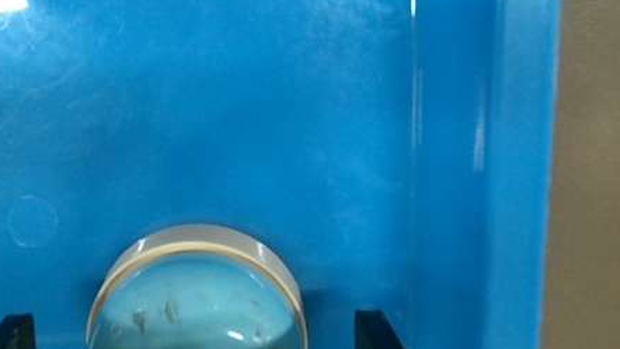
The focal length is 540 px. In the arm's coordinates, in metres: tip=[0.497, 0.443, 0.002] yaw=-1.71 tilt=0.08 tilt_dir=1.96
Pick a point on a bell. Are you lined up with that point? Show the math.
Bell: pixel (198, 339)
Spot straight below the gripper: (194, 321)
Gap right in the image ≈ 0.005 m
Gap up in the image ≈ 0.012 m (as if seen from straight overhead; perspective puts the point's pixel below the landing spot)
Image right, in the arm's axes = (cos(yaw), sin(yaw)) = (cos(-1.71), sin(-1.71)) = (-0.139, -0.990)
Image up, in the arm's axes = (-sin(yaw), cos(yaw)) = (0.990, -0.139)
Move = gap right · image right + gap up · image up = 0.005 · (-0.139, -0.990) + 0.012 · (0.990, -0.139) = (0.011, -0.007) m
Target = tip + move = (0.497, 0.443) + (0.011, -0.007) = (0.508, 0.436) m
Distance to move = √(0.011² + (-0.007)²) = 0.013 m
Lined up (within 0.02 m)? 0.013 < 0.02, so yes
